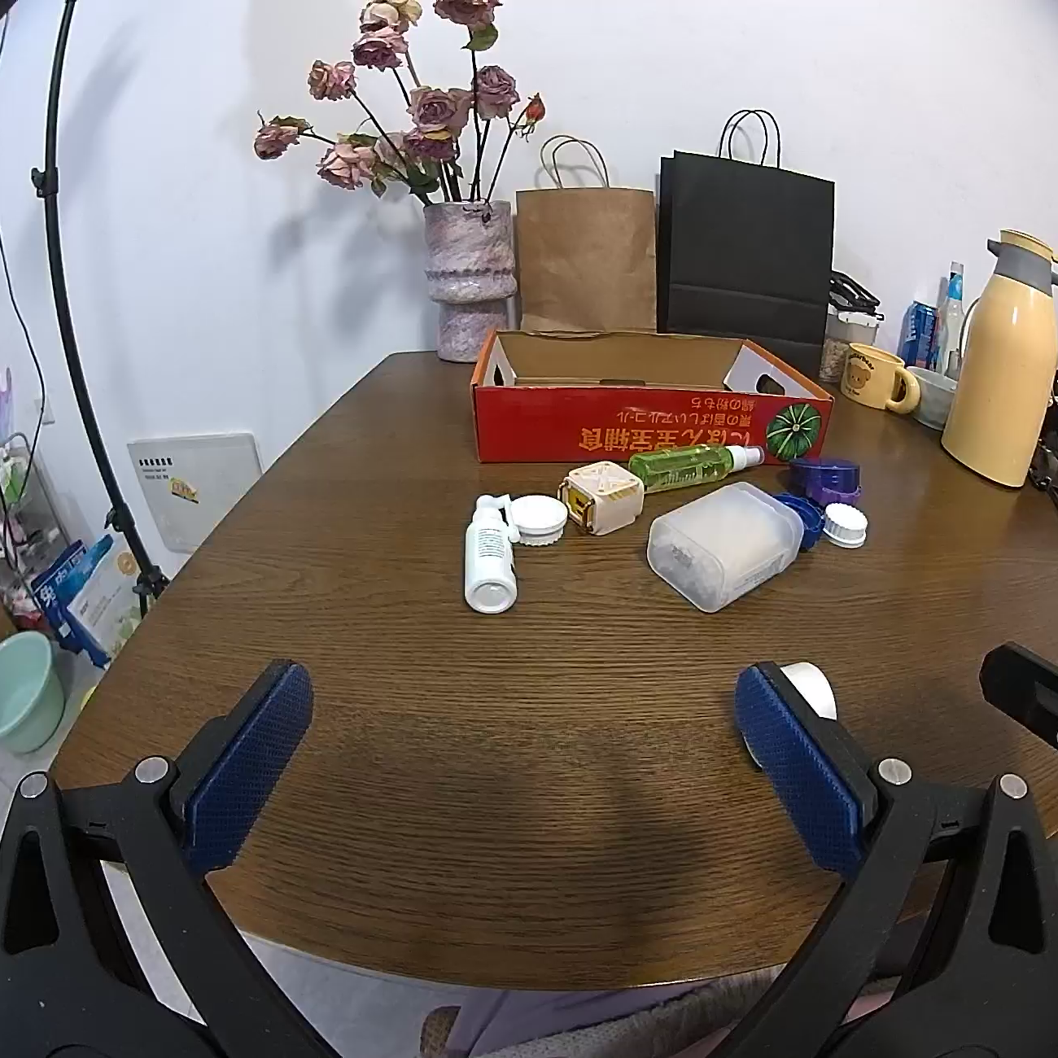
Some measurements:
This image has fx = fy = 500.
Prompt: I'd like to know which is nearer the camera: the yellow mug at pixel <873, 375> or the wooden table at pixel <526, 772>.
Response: The wooden table, I think.

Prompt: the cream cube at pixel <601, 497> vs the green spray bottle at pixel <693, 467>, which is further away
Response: The green spray bottle is more distant.

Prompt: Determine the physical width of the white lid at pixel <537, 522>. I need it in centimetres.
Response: Approximately 3.6 centimetres.

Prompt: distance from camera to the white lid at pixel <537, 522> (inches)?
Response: Roughly 12.8 inches.

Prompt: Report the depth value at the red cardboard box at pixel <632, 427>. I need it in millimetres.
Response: Its depth is about 406 millimetres.

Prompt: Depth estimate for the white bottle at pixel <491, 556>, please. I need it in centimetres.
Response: Close to 27.9 centimetres.

